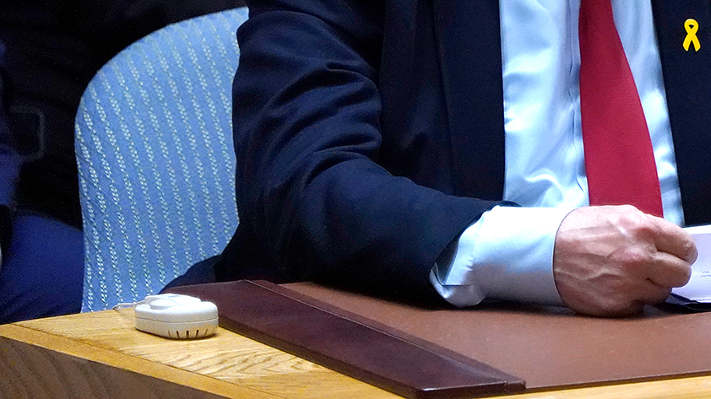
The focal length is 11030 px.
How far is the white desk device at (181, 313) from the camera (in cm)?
777.8
